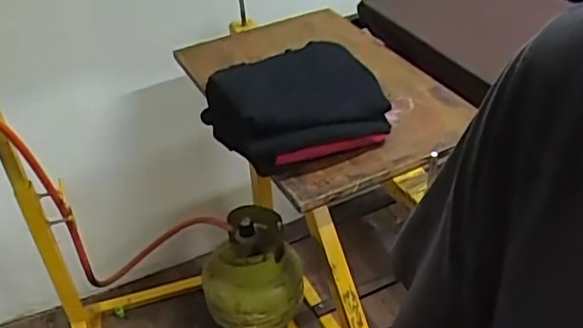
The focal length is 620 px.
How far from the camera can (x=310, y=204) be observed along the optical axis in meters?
0.989

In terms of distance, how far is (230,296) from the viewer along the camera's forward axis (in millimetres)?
1490

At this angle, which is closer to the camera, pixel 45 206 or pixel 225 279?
pixel 45 206

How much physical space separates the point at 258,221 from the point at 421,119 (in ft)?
1.825

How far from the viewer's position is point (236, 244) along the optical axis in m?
1.527

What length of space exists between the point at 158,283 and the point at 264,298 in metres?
0.489

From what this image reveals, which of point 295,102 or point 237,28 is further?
point 237,28

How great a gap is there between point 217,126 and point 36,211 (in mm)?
497

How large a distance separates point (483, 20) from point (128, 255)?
4.050 ft

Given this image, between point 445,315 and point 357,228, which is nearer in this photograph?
point 445,315

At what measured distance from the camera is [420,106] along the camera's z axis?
3.852 ft

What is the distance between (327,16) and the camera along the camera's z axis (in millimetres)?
1530

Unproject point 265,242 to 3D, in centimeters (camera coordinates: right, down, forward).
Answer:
(-6.3, 19.0, 150.4)

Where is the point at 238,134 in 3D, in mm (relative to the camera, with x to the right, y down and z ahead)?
(-85, -48, 1000)

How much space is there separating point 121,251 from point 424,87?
3.300 feet

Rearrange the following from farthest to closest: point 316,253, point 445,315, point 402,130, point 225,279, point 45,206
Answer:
point 316,253 > point 225,279 > point 45,206 > point 402,130 > point 445,315

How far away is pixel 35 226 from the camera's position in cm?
134.9

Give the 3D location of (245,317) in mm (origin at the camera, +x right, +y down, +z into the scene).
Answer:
(-110, 367, 1488)

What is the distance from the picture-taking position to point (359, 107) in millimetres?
1116

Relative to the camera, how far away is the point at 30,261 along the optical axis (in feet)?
5.780

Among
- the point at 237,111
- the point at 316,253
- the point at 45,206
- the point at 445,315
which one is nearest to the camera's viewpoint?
the point at 445,315

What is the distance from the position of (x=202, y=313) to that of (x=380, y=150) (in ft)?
2.856

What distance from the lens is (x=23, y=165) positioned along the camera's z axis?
1171 mm
